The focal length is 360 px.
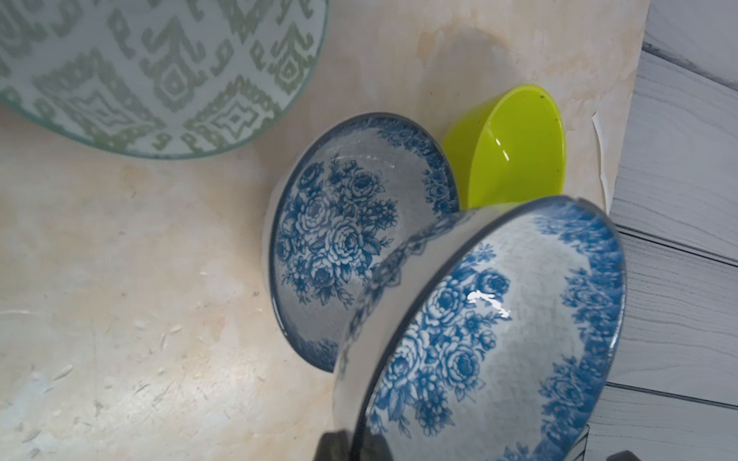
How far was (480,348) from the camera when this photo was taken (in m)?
0.160

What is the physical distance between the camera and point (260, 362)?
20.7 centimetres

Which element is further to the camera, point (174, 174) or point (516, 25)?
point (516, 25)

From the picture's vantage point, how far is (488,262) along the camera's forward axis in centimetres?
14.3

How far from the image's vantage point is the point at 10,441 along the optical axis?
0.445ft

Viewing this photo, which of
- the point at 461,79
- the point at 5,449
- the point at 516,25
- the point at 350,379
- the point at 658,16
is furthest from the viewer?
the point at 658,16

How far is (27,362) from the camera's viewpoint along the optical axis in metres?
0.135

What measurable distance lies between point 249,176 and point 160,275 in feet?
0.201

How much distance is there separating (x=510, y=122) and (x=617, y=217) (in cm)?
34.4

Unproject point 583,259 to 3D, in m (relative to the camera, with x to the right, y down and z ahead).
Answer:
(0.073, 0.009, 0.134)

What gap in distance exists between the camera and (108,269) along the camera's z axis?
0.148 metres

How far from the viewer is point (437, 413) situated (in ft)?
0.511

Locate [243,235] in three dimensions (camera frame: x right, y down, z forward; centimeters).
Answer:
(-6.6, 0.3, 18.6)

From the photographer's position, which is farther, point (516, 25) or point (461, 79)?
point (516, 25)

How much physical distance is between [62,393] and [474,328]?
0.178m

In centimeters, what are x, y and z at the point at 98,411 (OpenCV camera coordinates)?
(-12.3, 7.7, 15.5)

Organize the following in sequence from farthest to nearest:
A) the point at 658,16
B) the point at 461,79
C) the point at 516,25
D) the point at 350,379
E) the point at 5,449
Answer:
the point at 658,16, the point at 516,25, the point at 461,79, the point at 5,449, the point at 350,379

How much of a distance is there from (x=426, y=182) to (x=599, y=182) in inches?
15.67

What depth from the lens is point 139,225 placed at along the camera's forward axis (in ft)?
0.501

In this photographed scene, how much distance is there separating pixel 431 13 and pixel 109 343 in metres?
0.256

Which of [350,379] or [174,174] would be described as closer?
[350,379]

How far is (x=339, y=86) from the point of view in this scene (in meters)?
0.208

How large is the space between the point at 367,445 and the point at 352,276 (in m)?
0.105
